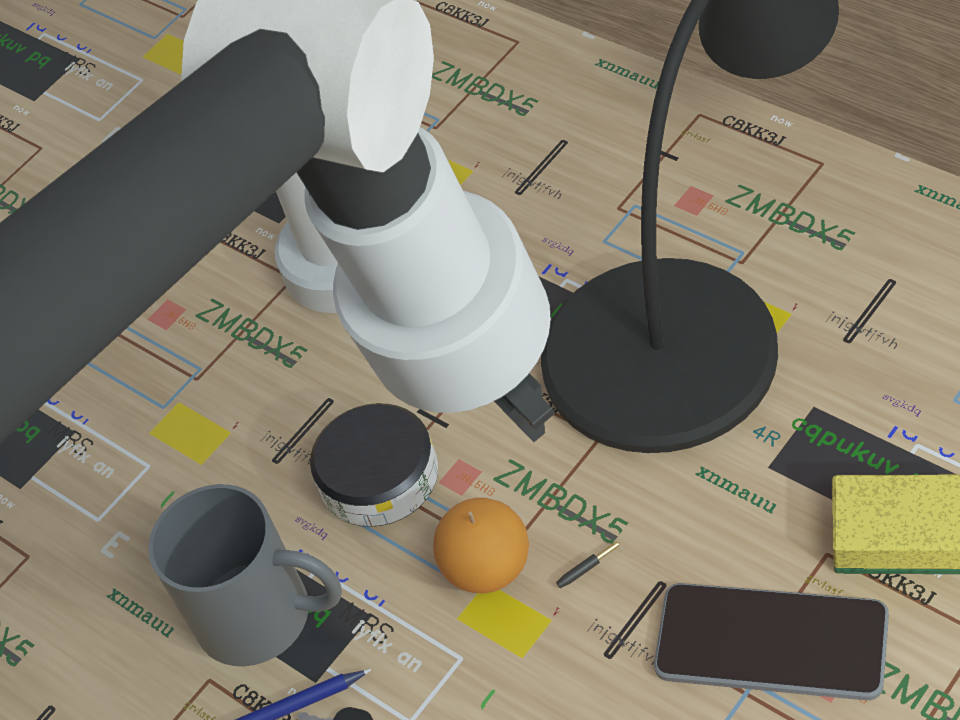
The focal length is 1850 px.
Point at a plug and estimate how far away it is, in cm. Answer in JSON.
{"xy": [584, 566], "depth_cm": 121.4}
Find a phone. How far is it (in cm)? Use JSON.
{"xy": [773, 641], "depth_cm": 115.6}
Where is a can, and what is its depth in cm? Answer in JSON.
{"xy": [374, 464], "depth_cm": 126.0}
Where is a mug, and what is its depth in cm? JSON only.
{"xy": [219, 551], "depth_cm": 124.6}
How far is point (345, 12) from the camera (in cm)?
62.3
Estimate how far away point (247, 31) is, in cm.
63.1
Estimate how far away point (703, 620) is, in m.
1.173
